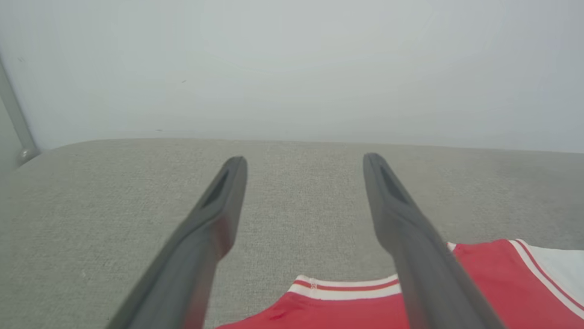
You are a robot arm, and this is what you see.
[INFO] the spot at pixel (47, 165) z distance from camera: 42.5 centimeters.
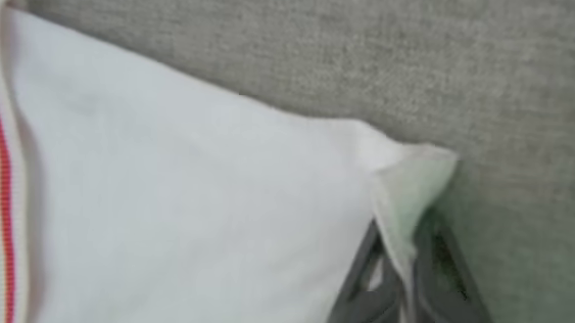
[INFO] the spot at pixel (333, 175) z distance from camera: 9.6 centimeters.
